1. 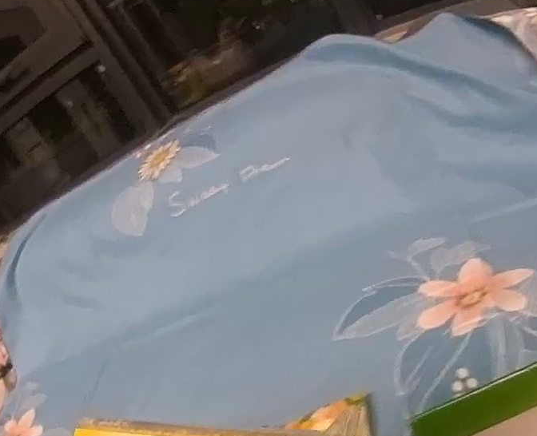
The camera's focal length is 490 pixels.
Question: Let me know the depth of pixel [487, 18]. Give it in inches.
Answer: 20.3

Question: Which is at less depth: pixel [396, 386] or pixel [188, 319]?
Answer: pixel [396, 386]

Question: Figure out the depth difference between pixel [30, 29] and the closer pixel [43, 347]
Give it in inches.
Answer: 18.5

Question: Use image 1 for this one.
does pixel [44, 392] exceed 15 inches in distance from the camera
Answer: yes

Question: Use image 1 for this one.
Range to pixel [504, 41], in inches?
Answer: 20.9

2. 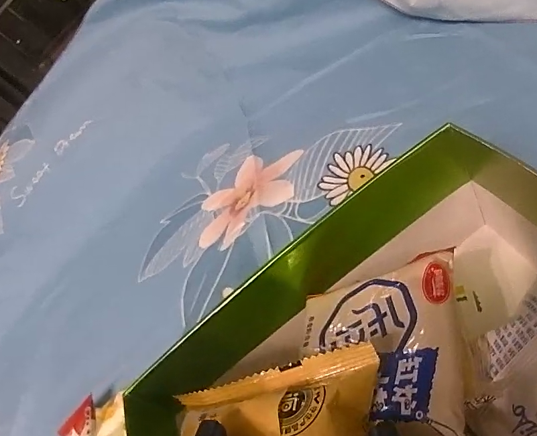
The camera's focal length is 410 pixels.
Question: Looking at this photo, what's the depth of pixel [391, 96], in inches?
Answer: 12.7

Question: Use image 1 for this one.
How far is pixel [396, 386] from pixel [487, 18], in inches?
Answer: 17.3

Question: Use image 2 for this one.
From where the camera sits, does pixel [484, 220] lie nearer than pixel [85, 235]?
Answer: yes

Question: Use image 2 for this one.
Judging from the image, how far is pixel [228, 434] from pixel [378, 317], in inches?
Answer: 2.7

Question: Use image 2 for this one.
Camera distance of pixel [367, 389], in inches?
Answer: 4.1

